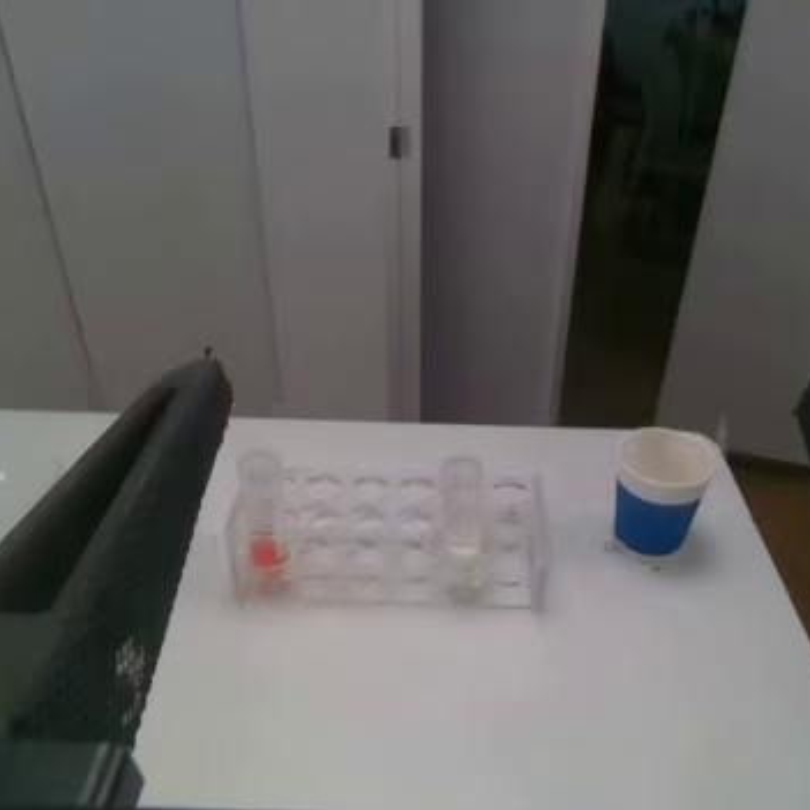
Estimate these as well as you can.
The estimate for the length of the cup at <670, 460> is ten centimetres.
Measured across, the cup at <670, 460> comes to six centimetres.
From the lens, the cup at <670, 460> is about sixty-one centimetres away.
